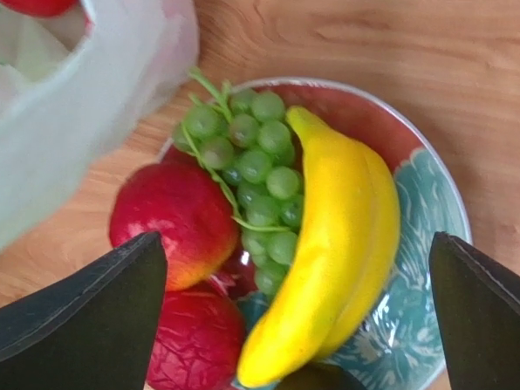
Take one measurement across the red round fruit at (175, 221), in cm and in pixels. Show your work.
True size ≈ 7.1 cm
Edges: (125, 181), (224, 261)
Size in pixels = √((224 - 125)² + (261 - 181)²) = 127 px
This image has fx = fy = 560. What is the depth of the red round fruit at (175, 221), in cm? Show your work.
Distance from the camera = focal length × true size / size in pixels = 560 × 7.1 / 127 = 31.3 cm
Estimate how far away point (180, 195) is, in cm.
31.0
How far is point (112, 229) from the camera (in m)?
0.32
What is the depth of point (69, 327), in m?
0.09
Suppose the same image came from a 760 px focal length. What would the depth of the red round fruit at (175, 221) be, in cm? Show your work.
Distance from the camera = focal length × true size / size in pixels = 760 × 7.1 / 127 = 42.5 cm
